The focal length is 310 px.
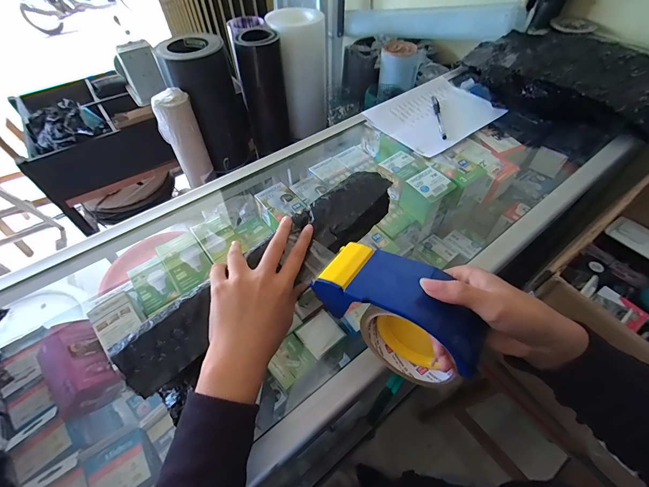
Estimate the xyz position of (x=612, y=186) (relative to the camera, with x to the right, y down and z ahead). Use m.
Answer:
(0.672, -0.133, 0.720)

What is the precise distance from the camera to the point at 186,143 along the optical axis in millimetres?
1107

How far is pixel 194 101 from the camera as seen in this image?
112.3 centimetres

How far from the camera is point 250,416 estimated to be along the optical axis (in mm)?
240

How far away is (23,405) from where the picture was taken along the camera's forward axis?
42.6 cm

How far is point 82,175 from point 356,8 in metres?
1.497

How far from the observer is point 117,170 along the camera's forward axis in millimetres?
1337

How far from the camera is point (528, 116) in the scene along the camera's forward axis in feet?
2.166

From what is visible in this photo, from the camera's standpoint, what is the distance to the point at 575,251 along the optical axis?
0.449 metres

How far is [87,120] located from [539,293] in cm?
171.4

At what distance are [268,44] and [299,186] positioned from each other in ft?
2.627

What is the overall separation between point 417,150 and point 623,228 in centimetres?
52.2

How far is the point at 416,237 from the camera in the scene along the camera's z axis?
22.51 inches

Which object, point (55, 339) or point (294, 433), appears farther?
point (55, 339)

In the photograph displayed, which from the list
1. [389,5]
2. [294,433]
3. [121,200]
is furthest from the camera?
[121,200]

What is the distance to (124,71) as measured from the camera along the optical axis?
1.371 meters

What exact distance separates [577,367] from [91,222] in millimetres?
1978

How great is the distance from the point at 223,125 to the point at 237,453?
4.065 ft

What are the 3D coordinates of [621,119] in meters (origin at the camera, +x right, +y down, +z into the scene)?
(0.537, -0.224, 0.559)

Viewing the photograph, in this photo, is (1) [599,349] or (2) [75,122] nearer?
(1) [599,349]

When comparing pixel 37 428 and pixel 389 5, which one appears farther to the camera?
pixel 389 5

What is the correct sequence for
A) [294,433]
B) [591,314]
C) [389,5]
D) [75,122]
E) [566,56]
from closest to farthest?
[294,433], [591,314], [566,56], [75,122], [389,5]

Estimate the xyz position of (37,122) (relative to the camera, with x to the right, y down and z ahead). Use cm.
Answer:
(-123.5, -52.1, 132.9)
